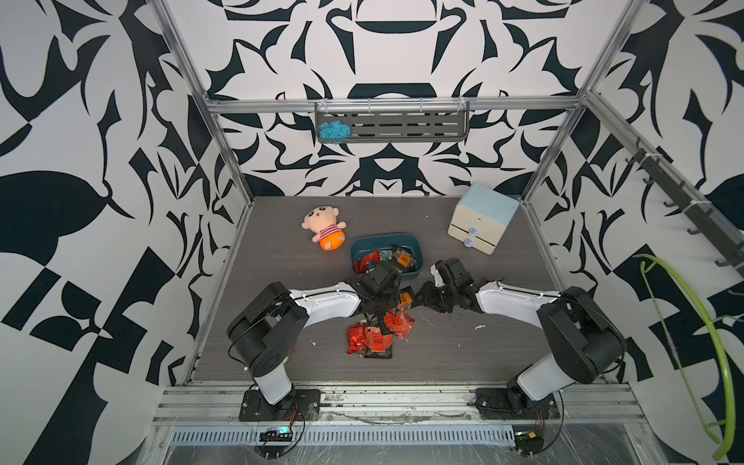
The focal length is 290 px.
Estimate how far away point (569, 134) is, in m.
1.010
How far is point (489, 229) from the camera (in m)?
0.987
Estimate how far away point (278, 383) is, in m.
0.594
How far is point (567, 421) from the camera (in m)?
0.730
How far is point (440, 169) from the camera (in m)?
1.159
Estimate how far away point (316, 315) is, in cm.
52.2
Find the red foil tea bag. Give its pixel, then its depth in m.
(357, 342), 0.823 m
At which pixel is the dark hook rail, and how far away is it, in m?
(652, 165), 0.683 m
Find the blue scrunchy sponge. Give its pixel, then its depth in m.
(334, 130), 0.920 m
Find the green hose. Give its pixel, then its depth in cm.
(643, 264), 72.1 cm
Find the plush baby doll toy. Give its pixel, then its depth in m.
(322, 220), 1.047 m
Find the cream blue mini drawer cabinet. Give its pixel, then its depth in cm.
(479, 220), 97.3 cm
